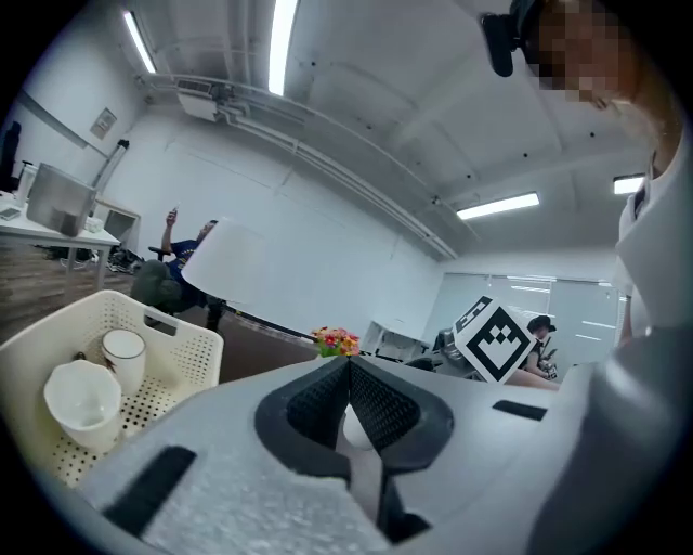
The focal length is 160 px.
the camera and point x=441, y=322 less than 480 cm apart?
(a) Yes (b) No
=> a
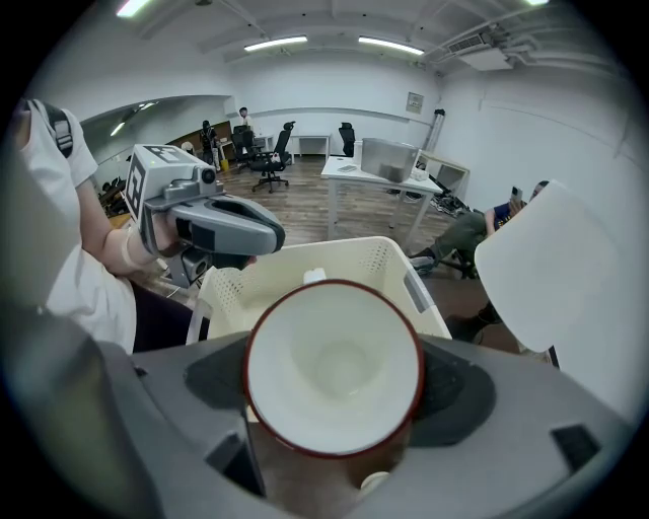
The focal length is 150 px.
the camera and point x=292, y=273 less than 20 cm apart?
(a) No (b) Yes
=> a
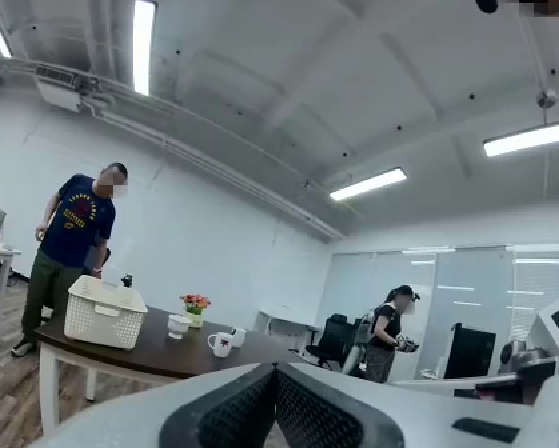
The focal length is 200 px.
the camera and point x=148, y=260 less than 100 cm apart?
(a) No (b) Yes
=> a
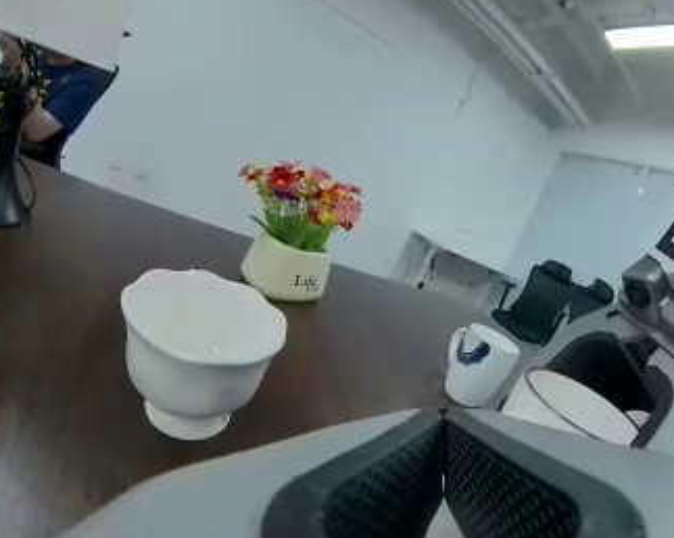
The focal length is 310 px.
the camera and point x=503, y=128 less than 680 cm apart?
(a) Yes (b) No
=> a
